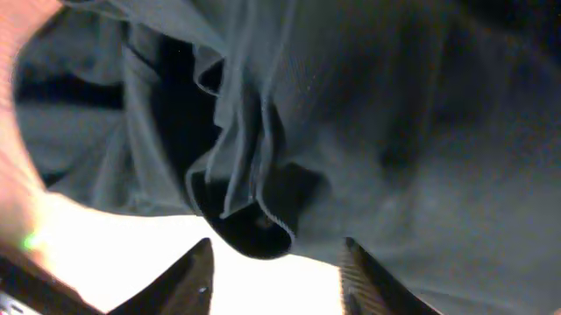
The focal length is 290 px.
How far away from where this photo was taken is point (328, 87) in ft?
0.368

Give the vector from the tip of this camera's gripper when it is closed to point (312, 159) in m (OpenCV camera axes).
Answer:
(0.015, -0.033, 0.031)

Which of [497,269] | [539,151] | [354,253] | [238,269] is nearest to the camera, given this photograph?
[354,253]

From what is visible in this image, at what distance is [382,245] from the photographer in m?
0.143

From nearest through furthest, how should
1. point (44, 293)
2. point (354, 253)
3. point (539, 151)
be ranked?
point (354, 253), point (539, 151), point (44, 293)

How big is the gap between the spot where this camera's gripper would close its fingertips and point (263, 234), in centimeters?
4.5

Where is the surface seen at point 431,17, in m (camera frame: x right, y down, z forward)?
(0.060, -0.054, 0.110)

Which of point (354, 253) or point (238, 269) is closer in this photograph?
point (354, 253)

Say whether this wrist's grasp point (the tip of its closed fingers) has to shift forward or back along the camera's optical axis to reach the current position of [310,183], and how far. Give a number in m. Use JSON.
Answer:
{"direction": "forward", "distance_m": 0.037}

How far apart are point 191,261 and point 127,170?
10.3 cm

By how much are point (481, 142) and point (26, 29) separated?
292 millimetres

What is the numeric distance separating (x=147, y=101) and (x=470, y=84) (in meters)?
0.141

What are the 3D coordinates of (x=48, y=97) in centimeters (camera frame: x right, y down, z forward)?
(-12.7, -3.3, 15.6)

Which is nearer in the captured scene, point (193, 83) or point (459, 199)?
point (459, 199)

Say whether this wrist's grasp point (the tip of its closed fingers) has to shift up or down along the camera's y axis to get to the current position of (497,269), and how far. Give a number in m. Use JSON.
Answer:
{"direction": "down", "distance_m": 0.022}

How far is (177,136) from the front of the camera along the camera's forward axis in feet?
0.457

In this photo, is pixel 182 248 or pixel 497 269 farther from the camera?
pixel 182 248

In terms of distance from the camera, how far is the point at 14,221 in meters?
0.294

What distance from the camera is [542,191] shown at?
0.390 ft

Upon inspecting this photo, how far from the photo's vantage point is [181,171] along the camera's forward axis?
13.8 cm

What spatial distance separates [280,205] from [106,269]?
10.29 inches

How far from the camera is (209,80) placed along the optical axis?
143mm

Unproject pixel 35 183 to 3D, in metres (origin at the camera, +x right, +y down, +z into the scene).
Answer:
(-0.227, 0.025, 0.263)

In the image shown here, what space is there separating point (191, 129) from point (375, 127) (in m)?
0.088

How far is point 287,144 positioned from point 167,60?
74mm

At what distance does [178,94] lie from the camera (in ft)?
0.465

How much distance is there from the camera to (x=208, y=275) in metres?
0.087
